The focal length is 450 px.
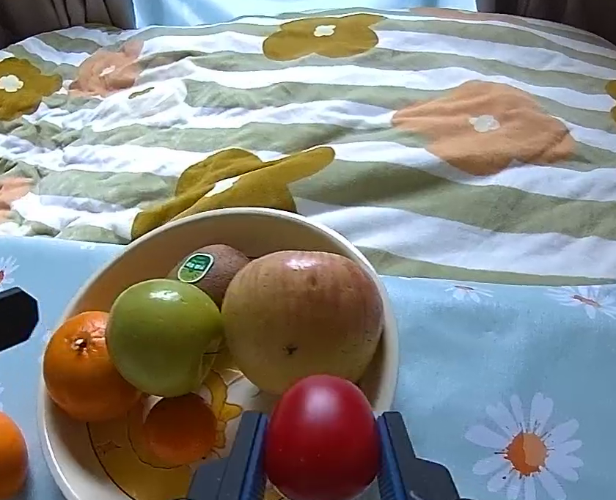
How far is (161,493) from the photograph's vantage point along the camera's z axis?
192mm

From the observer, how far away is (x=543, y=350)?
219mm

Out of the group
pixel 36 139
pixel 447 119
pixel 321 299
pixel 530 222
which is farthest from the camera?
pixel 36 139

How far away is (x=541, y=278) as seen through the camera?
0.459m

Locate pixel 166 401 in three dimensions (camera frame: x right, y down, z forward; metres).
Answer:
(-0.067, 0.070, 0.197)

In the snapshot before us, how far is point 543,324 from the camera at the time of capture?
0.230 m

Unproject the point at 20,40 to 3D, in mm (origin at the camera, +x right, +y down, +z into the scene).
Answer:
(-1028, -800, 1261)

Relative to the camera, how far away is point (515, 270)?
475mm

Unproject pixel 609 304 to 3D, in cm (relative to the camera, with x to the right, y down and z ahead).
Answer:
(19.4, 2.9, 24.1)

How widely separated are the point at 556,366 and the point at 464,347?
5.4 centimetres

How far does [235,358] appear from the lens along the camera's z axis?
0.622 feet

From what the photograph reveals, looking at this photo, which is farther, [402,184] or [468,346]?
[402,184]

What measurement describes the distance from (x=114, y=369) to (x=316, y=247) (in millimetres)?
127

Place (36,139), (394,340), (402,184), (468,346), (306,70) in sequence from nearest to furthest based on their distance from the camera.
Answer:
1. (394,340)
2. (468,346)
3. (402,184)
4. (306,70)
5. (36,139)

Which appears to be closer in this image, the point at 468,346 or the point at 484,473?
the point at 484,473

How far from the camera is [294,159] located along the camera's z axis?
61.9cm

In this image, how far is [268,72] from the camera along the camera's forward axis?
0.862m

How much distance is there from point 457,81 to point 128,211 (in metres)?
0.603

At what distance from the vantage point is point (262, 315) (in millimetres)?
177

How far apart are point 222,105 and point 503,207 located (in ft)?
1.776

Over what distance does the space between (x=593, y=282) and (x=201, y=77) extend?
81.2cm

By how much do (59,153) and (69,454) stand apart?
855mm
